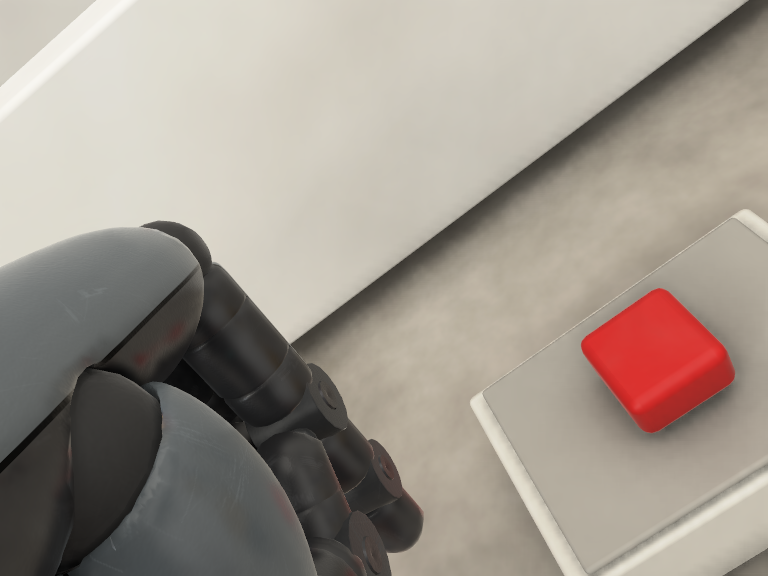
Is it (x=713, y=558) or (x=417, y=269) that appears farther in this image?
(x=417, y=269)

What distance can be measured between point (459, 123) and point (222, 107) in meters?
0.170

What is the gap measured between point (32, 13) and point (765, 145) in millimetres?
732

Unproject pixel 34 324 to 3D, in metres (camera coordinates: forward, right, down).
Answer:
(0.081, -0.042, 0.004)

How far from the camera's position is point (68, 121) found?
40.6 centimetres

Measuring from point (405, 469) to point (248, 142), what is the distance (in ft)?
0.813

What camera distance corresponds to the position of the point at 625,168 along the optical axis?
0.514 metres

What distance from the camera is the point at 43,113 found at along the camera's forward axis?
0.399 meters

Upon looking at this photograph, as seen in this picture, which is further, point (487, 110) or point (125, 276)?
point (487, 110)

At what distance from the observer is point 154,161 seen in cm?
43.8

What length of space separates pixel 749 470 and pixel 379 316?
33.2 centimetres

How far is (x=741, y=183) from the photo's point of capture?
454 millimetres

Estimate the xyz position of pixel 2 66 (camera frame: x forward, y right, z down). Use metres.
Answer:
(0.766, -0.430, -0.250)

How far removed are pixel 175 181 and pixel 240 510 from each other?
0.397 metres

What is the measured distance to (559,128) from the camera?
20.71 inches

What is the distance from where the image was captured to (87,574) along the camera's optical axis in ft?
0.256

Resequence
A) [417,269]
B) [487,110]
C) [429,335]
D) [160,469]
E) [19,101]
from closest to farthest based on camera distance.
1. [160,469]
2. [19,101]
3. [487,110]
4. [429,335]
5. [417,269]

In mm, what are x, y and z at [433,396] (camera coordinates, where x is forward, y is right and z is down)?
(495, 36, 79)

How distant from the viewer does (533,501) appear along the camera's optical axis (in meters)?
0.328

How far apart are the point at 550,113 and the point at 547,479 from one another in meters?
0.297

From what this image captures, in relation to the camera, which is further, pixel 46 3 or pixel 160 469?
pixel 46 3

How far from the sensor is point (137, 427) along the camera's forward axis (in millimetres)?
82

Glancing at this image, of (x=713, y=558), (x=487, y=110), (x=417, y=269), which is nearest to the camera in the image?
(x=713, y=558)
